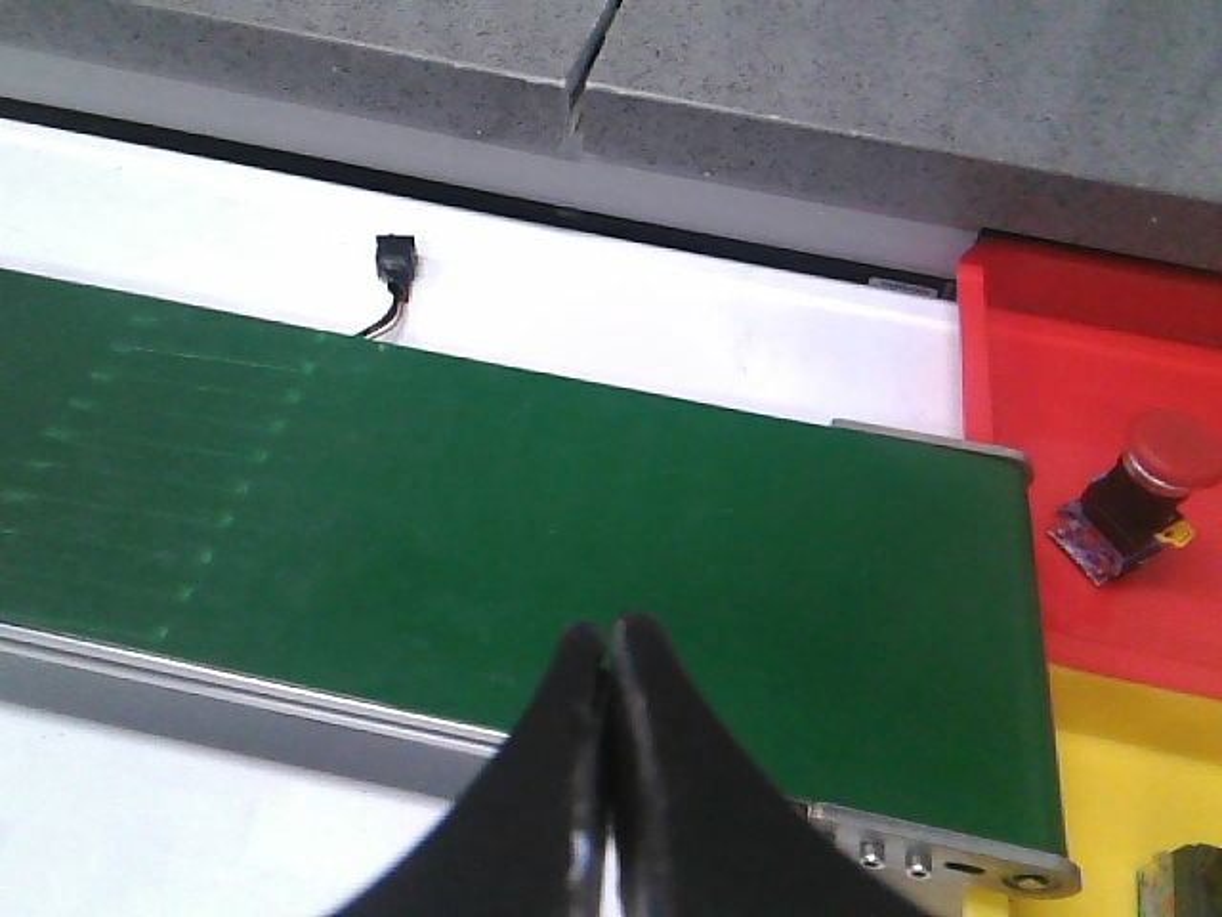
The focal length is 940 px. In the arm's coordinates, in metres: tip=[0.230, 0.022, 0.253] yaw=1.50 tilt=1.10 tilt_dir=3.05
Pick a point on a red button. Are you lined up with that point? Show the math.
Red button: pixel (1177, 447)
Spot straight below the gripper: below the image
Gap right in the image ≈ 0.222 m
Gap up in the image ≈ 0.188 m
Image right, in the arm's axes = (cos(yaw), sin(yaw)) = (cos(1.50), sin(1.50)) = (0.071, 0.997)
Image up, in the arm's axes = (-sin(yaw), cos(yaw)) = (-0.997, 0.071)
Move = gap right · image right + gap up · image up = 0.222 · (0.071, 0.997) + 0.188 · (-0.997, 0.071) = (-0.172, 0.235) m
New position = tip + move = (0.230, 0.022) + (-0.172, 0.235) = (0.058, 0.257) m
Distance to move = √((-0.172)² + 0.235²) = 0.291 m
Lined up (within 0.02 m)? 0.291 ≥ 0.02, so no
